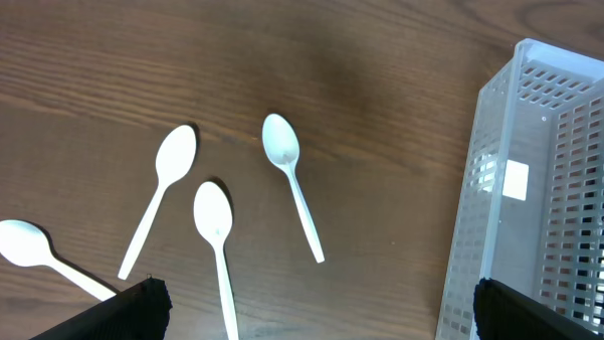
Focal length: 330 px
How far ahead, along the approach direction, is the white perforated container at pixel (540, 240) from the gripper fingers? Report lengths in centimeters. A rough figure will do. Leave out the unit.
24

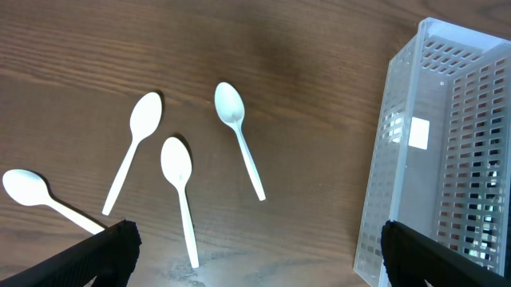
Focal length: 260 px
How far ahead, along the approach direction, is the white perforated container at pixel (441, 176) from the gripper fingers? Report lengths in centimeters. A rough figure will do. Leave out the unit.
25

